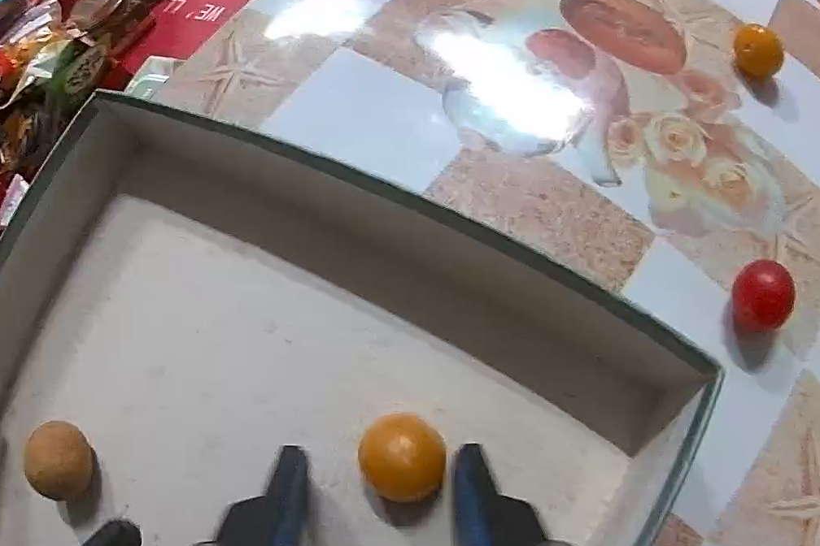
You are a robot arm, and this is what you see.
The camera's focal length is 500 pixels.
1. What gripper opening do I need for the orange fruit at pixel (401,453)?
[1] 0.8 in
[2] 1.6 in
1
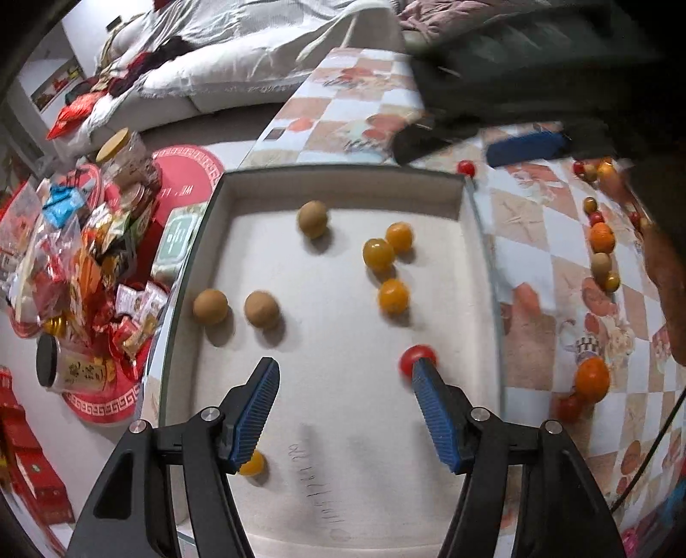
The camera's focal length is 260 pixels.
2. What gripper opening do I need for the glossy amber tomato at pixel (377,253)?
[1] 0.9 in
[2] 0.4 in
1
